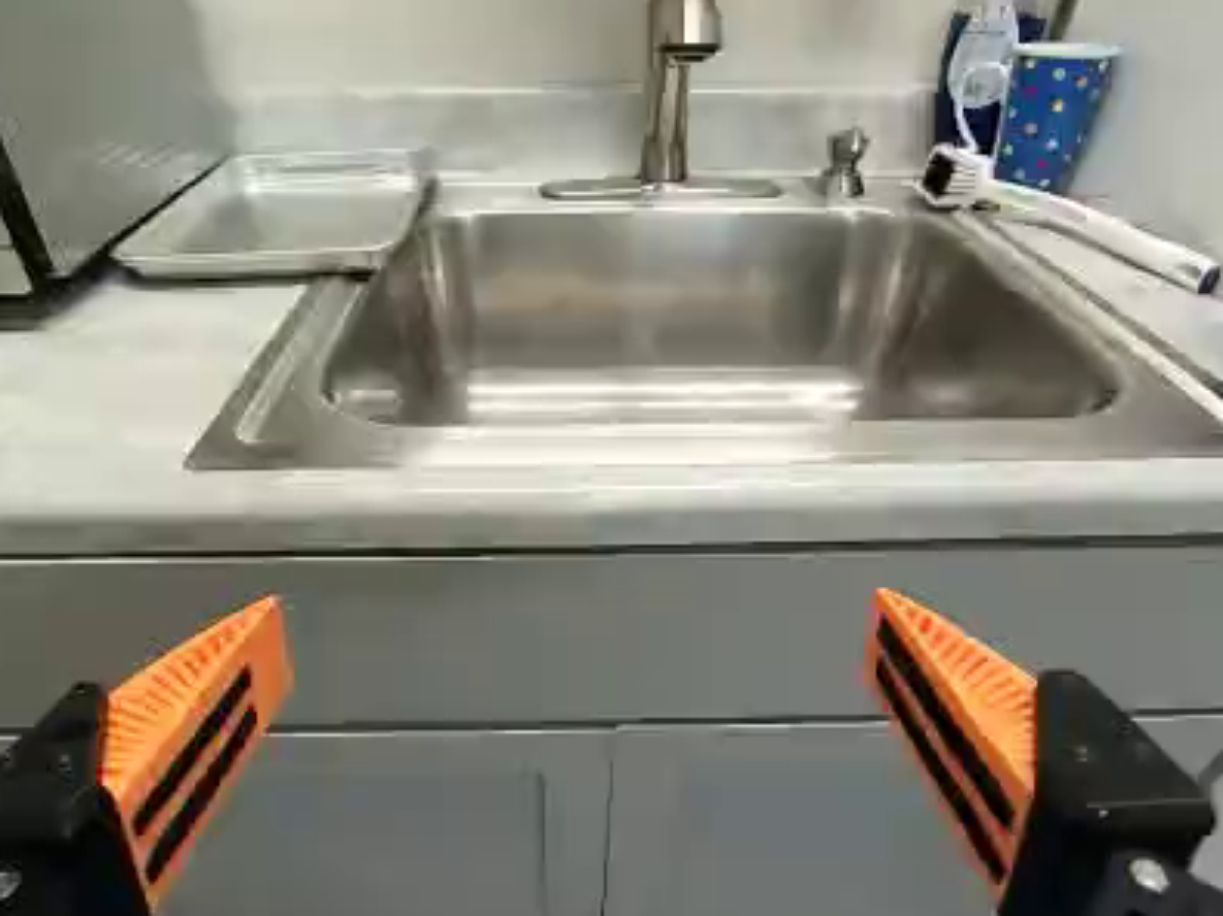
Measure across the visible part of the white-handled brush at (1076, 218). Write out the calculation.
Physical size ≈ 26.5 cm
Opposite edges: (928, 169), (1219, 266)
Size in pixels = √((1219 − 928)² + (266 − 169)²) = 307 px
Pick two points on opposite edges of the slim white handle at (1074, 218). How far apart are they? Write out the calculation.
Physical size ≈ 21.0 cm
Opposite edges: (995, 183), (1216, 281)
Size in pixels = √((1216 − 995)² + (281 − 183)²) = 242 px
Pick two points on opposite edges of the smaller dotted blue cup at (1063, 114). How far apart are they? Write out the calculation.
Physical size ≈ 8.2 cm
Opposite edges: (1007, 103), (1095, 121)
Size in pixels = √((1095 − 1007)² + (121 − 103)²) = 90 px
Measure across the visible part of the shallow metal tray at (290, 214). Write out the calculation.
Physical size ≈ 25.1 cm
Opposite edges: (148, 220), (417, 209)
Size in pixels = √((417 − 148)² + (220 − 209)²) = 269 px
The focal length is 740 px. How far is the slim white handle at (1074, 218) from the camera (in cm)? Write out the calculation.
Distance = focal length × physical size / size in pixels = 740 × 21.0 / 242 = 64.2 cm
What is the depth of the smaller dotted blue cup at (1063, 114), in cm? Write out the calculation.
Distance = focal length × physical size / size in pixels = 740 × 8.2 / 90 = 67.4 cm
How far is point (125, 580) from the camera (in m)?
0.41
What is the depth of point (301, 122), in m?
0.83
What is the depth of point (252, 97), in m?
0.81
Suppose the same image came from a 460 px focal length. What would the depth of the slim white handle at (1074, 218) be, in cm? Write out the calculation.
Distance = focal length × physical size / size in pixels = 460 × 21.0 / 242 = 39.9 cm
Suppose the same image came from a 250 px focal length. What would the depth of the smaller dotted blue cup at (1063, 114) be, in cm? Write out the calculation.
Distance = focal length × physical size / size in pixels = 250 × 8.2 / 90 = 22.8 cm
